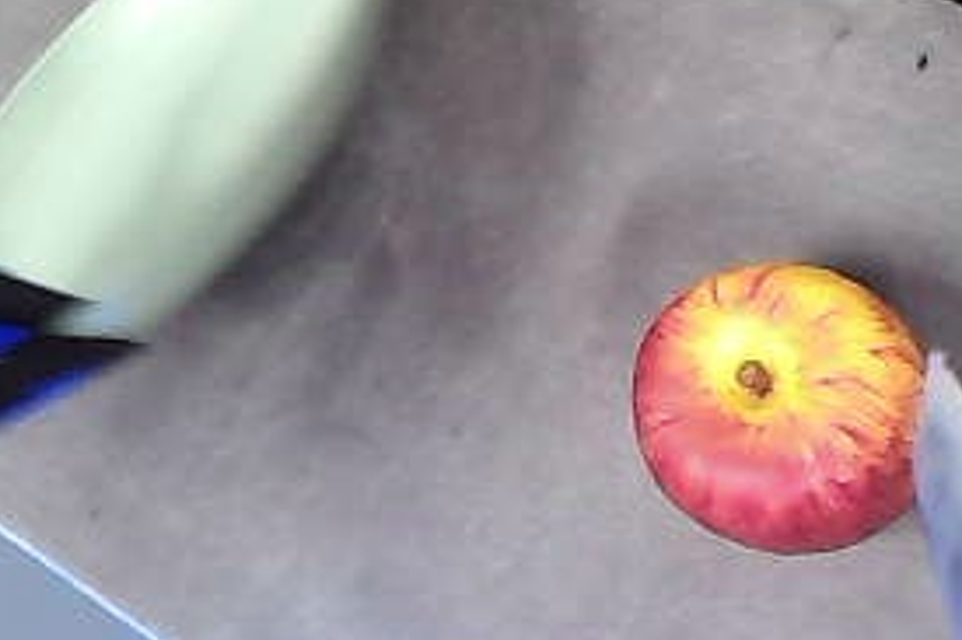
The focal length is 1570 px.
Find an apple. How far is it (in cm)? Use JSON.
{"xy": [781, 375], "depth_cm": 37.7}
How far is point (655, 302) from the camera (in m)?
0.46
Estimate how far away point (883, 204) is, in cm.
44.1
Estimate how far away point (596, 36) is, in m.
0.49
